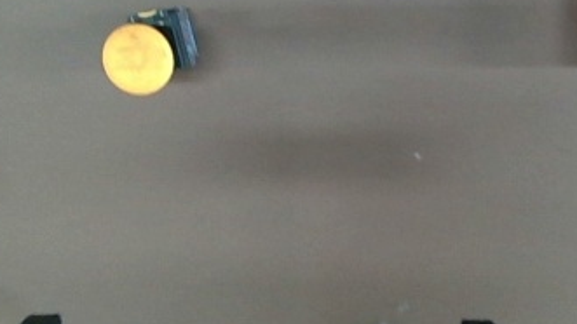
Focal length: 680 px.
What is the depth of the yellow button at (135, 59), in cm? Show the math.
Actual size: about 3.7 cm
Opposite edges: (103, 59), (173, 59)
Size in the image = 173 - 103 = 70 px
Distance = focal length * actual size / size in the image = 680 * 3.7 / 70 = 35.9 cm
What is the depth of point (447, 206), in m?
0.461
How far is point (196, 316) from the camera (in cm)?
49.0
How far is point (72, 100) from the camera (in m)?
0.452
